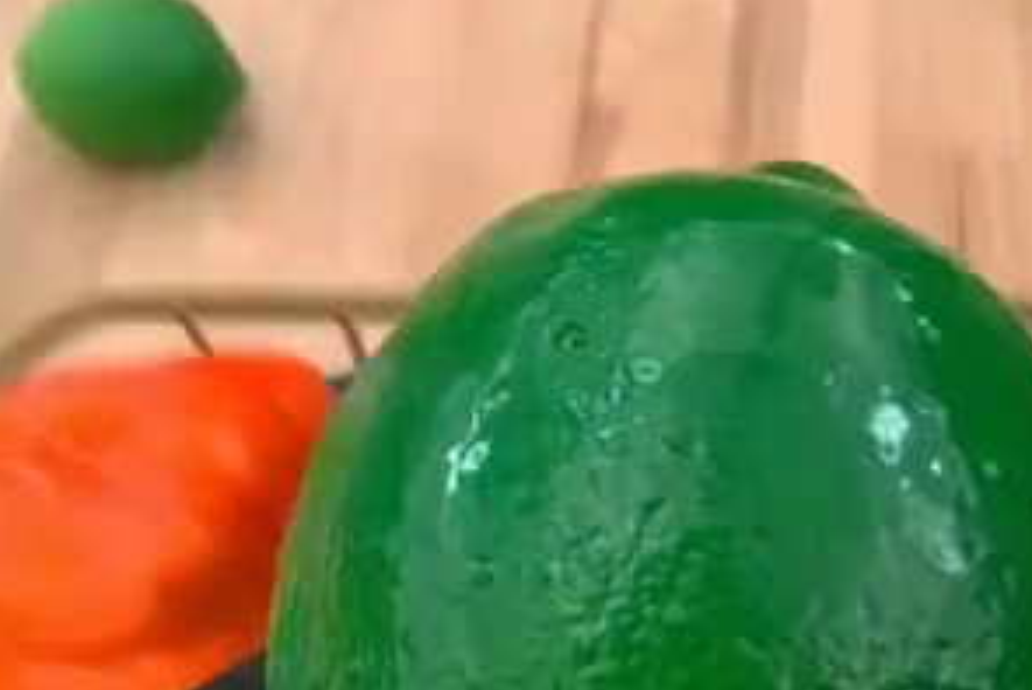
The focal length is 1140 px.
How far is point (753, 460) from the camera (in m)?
0.071
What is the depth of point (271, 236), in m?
0.356
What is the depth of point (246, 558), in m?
0.162
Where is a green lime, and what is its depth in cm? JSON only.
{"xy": [134, 82], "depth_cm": 33.9}
